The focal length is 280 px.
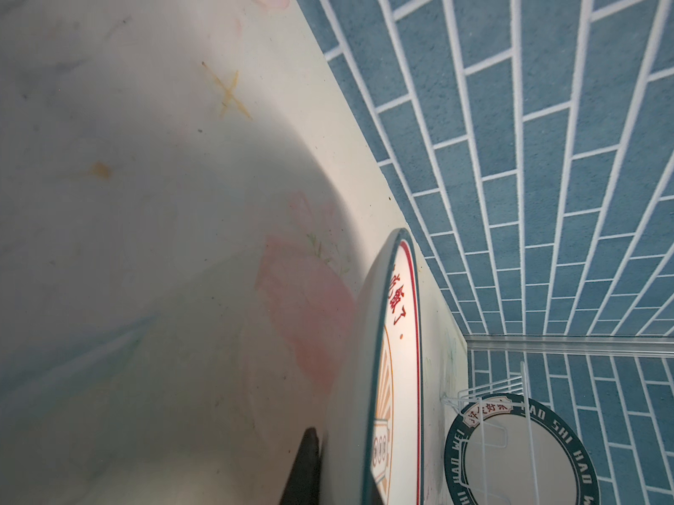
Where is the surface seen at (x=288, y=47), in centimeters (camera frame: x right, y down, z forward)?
(-3.3, -12.4, 19.6)

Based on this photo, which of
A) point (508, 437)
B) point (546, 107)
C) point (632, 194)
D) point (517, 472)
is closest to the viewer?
point (546, 107)

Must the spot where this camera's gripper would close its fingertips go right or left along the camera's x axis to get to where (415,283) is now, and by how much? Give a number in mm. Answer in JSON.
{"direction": "right", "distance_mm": 56}

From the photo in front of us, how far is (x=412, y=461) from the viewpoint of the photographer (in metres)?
0.187

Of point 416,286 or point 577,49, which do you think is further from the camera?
point 577,49

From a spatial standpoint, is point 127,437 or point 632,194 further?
point 632,194

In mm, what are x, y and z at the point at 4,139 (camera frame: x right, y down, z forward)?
(-87, -28, 74)

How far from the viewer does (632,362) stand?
63.5 centimetres

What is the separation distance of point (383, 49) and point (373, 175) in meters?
0.097

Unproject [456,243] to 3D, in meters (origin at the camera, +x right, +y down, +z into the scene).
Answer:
(0.187, -0.011, 0.456)

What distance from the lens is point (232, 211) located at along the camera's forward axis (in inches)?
5.31

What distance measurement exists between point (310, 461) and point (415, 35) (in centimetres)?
28.2

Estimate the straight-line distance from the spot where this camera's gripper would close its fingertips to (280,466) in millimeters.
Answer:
71

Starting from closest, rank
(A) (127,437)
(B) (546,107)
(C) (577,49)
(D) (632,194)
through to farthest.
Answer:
(A) (127,437)
(C) (577,49)
(B) (546,107)
(D) (632,194)

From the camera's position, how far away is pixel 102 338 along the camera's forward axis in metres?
0.084

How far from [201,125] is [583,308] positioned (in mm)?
709

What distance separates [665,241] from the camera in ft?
1.255

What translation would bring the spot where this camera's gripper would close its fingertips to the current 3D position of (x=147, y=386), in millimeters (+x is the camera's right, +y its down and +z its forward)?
(-61, -15, 2)

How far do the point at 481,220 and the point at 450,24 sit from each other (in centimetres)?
24.0

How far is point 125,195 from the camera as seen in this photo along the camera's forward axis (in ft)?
0.317

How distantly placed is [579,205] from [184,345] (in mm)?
440

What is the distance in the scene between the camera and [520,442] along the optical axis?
37.2 cm

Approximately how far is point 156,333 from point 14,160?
59 millimetres

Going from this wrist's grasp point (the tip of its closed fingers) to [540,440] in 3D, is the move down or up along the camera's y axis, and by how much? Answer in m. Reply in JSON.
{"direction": "down", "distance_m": 0.170}

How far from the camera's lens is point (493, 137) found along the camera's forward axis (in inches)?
11.94

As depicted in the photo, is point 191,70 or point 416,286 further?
point 416,286

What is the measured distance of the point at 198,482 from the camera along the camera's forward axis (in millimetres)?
101
